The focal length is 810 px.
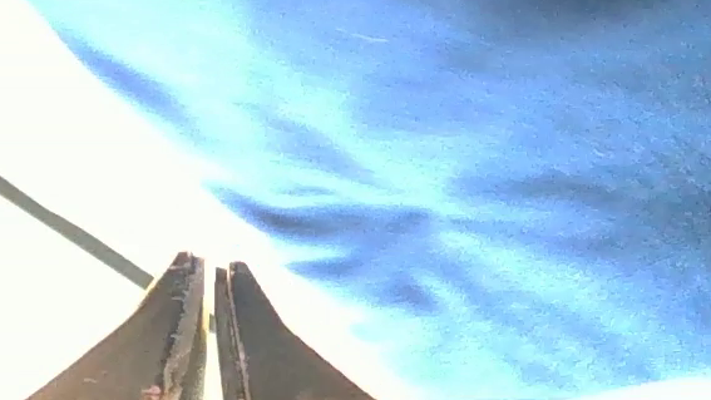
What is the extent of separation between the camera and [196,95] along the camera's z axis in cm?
20.2

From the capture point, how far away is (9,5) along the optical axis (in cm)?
25.2

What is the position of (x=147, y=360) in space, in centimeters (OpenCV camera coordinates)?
(-2.4, 1.8, 8.9)

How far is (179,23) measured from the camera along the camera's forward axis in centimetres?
18.6

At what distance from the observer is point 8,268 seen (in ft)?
1.458

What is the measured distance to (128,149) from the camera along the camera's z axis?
0.925ft

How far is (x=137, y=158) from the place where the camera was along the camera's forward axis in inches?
11.16

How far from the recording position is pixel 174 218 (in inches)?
11.92

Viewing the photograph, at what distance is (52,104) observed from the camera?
11.20 inches

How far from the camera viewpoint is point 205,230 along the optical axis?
0.298 m
